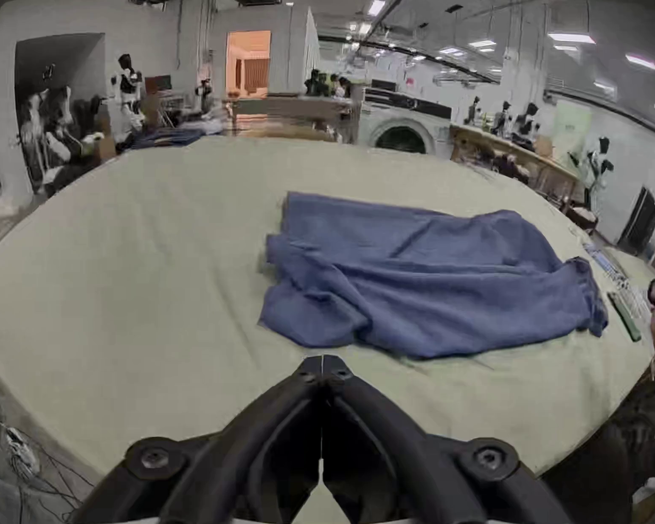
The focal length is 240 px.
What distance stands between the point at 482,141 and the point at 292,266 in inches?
65.47

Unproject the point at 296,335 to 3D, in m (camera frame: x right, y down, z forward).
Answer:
(-0.029, 0.071, 0.226)

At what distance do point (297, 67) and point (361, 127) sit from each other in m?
5.081

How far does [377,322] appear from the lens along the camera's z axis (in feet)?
0.756

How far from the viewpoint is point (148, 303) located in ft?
0.728

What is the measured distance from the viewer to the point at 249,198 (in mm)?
438

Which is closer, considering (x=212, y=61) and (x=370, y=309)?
(x=370, y=309)

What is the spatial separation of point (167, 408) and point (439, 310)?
28.6 centimetres

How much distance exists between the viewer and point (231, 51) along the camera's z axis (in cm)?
408.5

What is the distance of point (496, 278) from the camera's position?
0.280 metres

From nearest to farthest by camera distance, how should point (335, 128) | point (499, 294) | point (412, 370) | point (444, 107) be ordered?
point (412, 370) < point (499, 294) < point (444, 107) < point (335, 128)

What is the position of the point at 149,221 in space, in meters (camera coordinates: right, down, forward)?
(-0.304, -0.066, 0.337)

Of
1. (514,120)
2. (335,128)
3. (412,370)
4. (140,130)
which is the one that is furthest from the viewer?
(514,120)

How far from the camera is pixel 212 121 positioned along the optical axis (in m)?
3.076

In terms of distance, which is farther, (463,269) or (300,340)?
(463,269)

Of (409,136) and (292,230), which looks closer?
(292,230)

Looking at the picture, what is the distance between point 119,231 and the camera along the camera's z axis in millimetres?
306

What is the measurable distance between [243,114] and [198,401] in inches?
66.39

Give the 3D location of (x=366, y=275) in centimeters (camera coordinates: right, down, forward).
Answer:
(4.6, 1.6, 28.2)

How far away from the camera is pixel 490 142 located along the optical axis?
125.5 centimetres

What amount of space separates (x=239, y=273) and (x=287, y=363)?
0.430ft

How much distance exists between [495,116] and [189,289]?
6.206 metres

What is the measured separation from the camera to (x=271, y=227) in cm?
36.9
